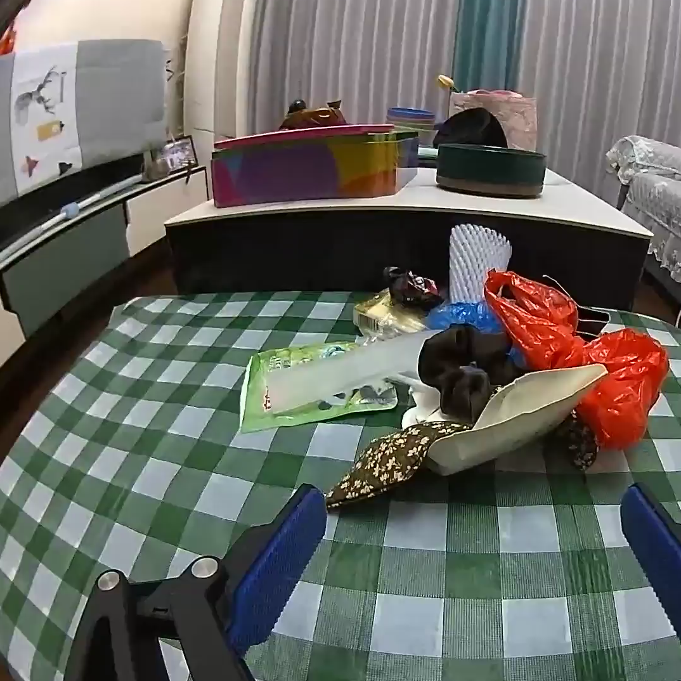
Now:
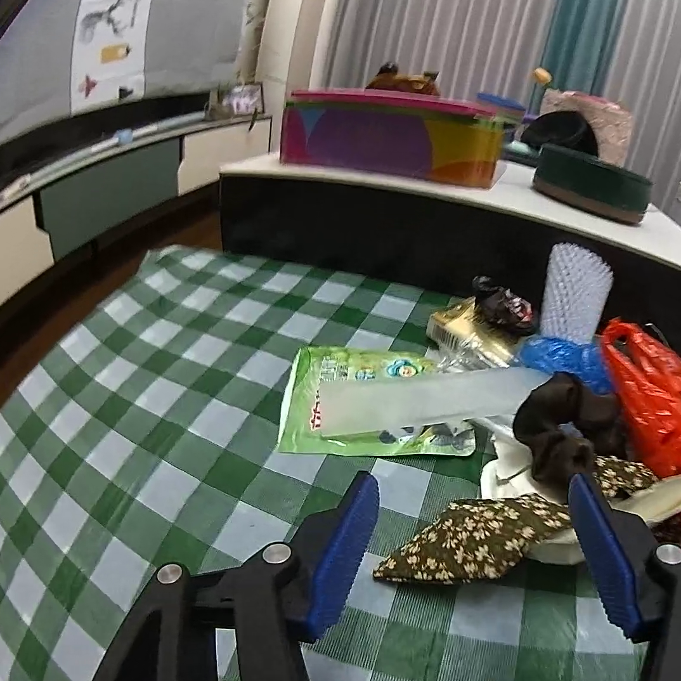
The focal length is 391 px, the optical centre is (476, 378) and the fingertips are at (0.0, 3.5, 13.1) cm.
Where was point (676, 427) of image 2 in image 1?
[561, 347]
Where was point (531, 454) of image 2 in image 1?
[440, 395]
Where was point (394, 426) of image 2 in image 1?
[328, 395]
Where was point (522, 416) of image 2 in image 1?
[423, 363]
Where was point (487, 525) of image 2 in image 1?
[395, 443]
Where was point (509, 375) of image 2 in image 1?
[417, 337]
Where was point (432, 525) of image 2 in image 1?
[359, 458]
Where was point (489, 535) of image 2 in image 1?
[396, 449]
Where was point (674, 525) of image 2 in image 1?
[573, 429]
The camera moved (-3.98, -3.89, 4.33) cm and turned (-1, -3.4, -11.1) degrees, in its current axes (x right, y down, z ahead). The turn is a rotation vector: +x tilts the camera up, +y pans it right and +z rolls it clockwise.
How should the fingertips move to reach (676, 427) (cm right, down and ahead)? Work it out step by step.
Match in image 1: (561, 347)
Lens distortion: too large to triangulate
Depth ≈ 19.6 cm
Right of the camera ≈ 11.1 cm
Down from the camera ≈ 2.7 cm
From the fingertips = (right, down, depth) - fingertips = (11.1, 2.7, 19.6) - (0.0, 3.5, 13.1) = (11.1, -0.8, 6.5) cm
Would the fingertips close on that exact spot? no
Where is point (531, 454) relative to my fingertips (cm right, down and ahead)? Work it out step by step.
Match in image 1: (440, 395)
Lens distortion: small
Corrected for the turn = (440, 395) rotated by (1, 3.4, 11.1) degrees = (461, 383)
Disparity in y = 383 - 454 = -71 px
Pixels from centre = 383 - 378 = 5 px
Depth = (focal length * move down - pixels from centre * move ahead) / disparity = (391 * (-3.89) - 5 * 4.33) / (-71) = (-1520.99 - 21.65) / (-71) = -1542.64 / (-71) = 21.7 cm
Right of the camera = (x - centre x) * depth / focal length = (531 - 476) * 21.7 / 391 = 3.1 cm
Down from the camera = (y - centre y) * depth / focal length = (454 - 378) * 21.7 / 391 = 4.2 cm
From the fingertips = (right, down, depth) - fingertips = (3.1, 4.2, 21.7) - (0.0, 3.5, 13.1) = (3.1, 0.7, 8.6) cm
Would the fingertips close on that exact spot? no
